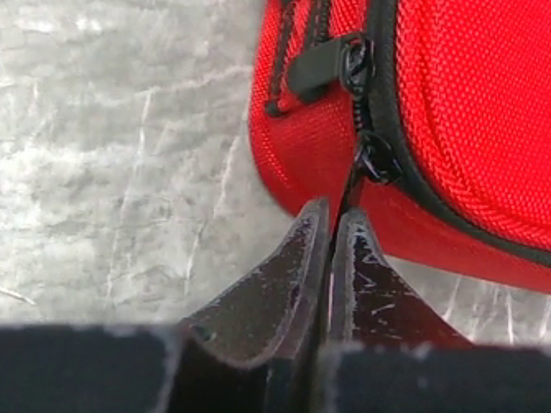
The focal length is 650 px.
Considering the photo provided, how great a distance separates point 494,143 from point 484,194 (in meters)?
0.012

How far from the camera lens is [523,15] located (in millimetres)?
145

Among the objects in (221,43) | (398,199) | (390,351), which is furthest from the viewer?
(221,43)

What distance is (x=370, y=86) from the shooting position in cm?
13.6

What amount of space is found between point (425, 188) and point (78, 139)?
11.2 centimetres

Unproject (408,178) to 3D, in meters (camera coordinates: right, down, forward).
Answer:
(0.029, -0.006, 0.137)

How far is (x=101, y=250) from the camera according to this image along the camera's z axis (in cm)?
20.1

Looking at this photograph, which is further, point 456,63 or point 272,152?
point 272,152

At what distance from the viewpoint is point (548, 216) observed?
14.5 centimetres

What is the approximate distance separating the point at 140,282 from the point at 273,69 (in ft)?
0.248

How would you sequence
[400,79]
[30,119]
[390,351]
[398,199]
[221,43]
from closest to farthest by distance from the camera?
[390,351], [400,79], [398,199], [30,119], [221,43]

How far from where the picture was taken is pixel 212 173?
21.4cm

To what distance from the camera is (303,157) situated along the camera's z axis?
18.3cm

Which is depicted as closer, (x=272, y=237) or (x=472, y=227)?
(x=472, y=227)

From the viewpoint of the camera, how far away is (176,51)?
0.693 feet

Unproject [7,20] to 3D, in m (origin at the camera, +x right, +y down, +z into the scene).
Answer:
(-0.077, -0.054, 0.194)

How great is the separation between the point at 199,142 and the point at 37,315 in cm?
6.9

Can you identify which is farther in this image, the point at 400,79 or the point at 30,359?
the point at 400,79

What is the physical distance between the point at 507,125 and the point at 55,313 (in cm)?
13.6

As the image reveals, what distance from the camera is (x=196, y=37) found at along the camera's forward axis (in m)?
0.214

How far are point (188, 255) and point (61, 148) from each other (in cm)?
5.0

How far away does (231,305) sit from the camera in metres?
0.091

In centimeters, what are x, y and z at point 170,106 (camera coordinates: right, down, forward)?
(-3.3, -3.2, 21.0)
